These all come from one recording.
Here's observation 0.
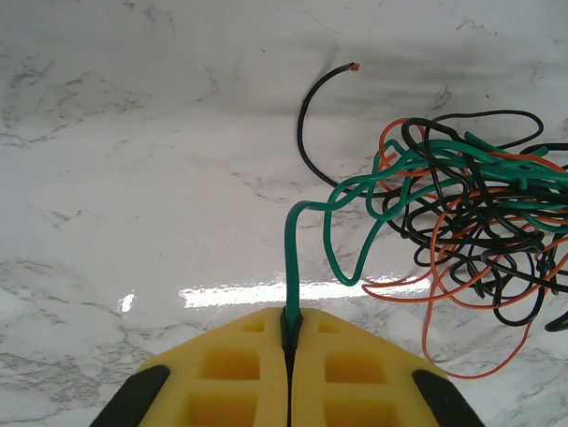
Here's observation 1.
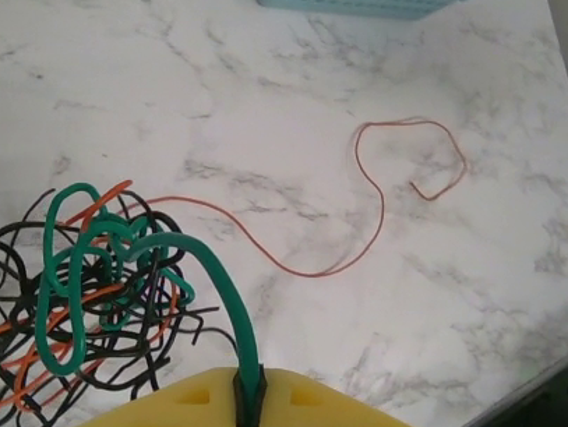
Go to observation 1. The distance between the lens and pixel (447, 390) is 18.7 in.
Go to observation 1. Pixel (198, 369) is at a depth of 13.5 in.
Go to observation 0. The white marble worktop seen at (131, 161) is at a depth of 6.7 in.
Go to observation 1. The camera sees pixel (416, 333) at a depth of 18.3 in.
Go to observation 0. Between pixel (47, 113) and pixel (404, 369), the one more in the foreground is pixel (404, 369).
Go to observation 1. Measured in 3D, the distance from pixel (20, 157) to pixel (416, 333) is 13.3 in.
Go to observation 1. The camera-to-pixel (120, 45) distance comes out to 13.8 in.
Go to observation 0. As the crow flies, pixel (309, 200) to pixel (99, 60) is 4.5 in.
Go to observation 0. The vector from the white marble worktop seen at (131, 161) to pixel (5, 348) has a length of 4.5 in.
